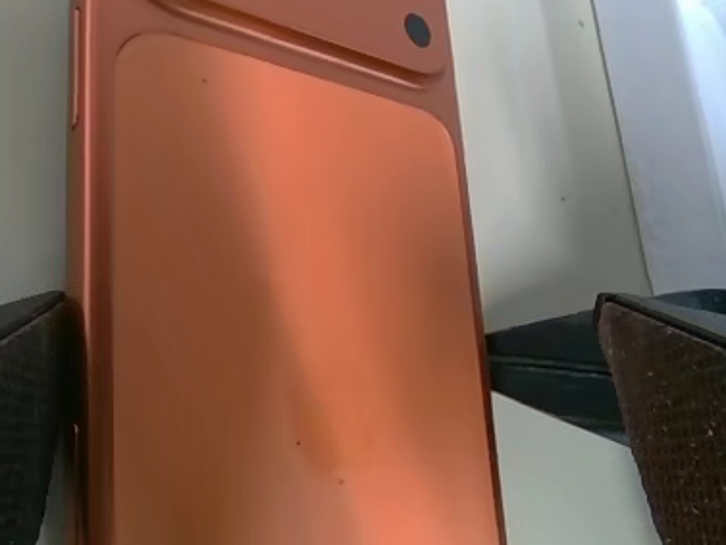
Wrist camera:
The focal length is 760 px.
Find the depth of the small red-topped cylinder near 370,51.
not found
